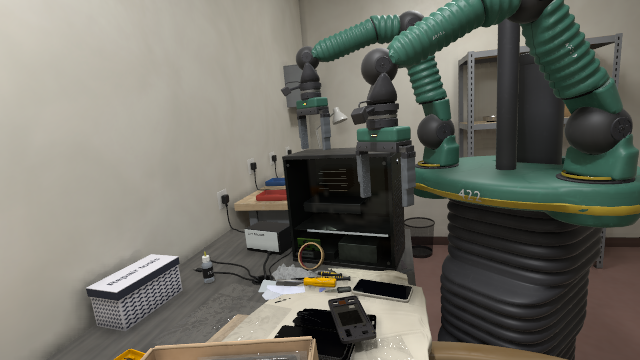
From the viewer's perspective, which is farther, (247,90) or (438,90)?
(247,90)

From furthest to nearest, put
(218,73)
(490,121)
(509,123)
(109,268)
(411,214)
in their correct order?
(411,214), (490,121), (218,73), (109,268), (509,123)

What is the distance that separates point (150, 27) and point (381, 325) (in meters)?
1.173

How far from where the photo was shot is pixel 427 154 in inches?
41.24

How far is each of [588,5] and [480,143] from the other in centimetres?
120.8

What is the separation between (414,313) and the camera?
780 mm

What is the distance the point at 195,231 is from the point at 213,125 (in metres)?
0.479

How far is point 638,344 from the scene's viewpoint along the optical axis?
1.616 m

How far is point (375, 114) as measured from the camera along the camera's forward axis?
2.080ft

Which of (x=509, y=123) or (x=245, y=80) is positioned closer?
(x=509, y=123)

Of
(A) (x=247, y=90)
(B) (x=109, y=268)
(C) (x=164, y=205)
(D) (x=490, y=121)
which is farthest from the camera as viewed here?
(D) (x=490, y=121)

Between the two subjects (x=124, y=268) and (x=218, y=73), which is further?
(x=218, y=73)

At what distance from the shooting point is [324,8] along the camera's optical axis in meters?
2.809

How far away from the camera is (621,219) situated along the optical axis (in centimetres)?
64.3

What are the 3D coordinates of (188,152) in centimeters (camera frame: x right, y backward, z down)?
(-51.8, -128.2, -10.8)

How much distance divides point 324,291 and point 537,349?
0.544 m

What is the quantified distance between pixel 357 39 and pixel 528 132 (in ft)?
1.846

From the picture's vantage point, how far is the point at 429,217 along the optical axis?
2.965m

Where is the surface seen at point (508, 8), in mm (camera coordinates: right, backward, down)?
(346, -596, -314)

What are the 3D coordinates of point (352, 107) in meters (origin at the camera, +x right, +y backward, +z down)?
(0.292, -2.924, -0.652)

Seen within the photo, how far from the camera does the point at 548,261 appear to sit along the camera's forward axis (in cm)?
79.0

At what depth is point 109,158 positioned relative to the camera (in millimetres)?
931

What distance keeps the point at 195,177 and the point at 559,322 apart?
1.276 meters
